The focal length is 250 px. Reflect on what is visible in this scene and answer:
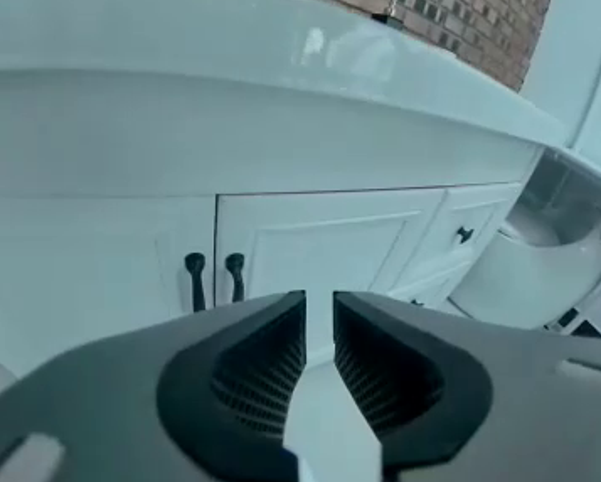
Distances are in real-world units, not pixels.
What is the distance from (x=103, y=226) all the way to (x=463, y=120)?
12.30 inches

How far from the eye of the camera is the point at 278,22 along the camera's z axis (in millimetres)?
90

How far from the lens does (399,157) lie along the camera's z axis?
0.239 meters

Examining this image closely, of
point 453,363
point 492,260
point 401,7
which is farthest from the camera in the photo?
point 492,260

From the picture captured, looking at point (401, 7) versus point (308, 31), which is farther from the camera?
point (401, 7)

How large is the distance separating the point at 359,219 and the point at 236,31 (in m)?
0.229

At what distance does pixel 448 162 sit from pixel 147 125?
32.0 cm

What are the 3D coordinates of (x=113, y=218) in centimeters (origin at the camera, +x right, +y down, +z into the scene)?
(-14.0, -1.0, 17.1)

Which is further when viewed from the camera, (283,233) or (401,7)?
(401,7)

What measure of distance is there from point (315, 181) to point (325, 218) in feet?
0.169

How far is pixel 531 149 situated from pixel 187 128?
1.862 ft

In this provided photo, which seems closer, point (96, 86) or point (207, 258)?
point (96, 86)

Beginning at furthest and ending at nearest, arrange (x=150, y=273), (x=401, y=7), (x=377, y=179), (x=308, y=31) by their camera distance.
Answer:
1. (x=401, y=7)
2. (x=377, y=179)
3. (x=150, y=273)
4. (x=308, y=31)

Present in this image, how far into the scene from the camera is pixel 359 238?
312 millimetres

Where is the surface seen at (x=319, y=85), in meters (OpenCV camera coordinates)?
(0.009, -0.083, 0.119)

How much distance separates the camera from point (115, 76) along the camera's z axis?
10.6 cm

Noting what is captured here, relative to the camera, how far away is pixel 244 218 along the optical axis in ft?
0.720

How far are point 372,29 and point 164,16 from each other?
10.9 cm

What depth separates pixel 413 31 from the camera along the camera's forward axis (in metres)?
0.545

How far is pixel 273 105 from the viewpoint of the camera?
0.508 feet

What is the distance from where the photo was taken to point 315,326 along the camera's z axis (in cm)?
44.0

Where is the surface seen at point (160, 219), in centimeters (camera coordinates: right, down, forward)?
(-10.8, -1.2, 18.8)

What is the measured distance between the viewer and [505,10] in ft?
1.832
